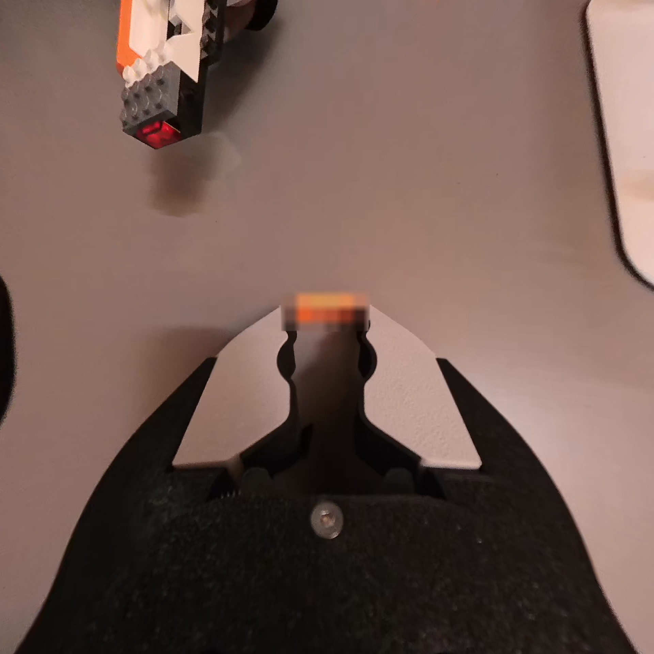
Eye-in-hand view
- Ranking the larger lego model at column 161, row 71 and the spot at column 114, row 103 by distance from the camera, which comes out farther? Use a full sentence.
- Given the larger lego model at column 161, row 71 and the spot at column 114, row 103, the farther one from the lens is the spot at column 114, row 103.
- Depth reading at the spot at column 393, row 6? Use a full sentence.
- The spot at column 393, row 6 has a depth from the camera of 0.20 meters.
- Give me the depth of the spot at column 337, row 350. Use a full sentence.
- The spot at column 337, row 350 sits 0.14 meters from the camera.
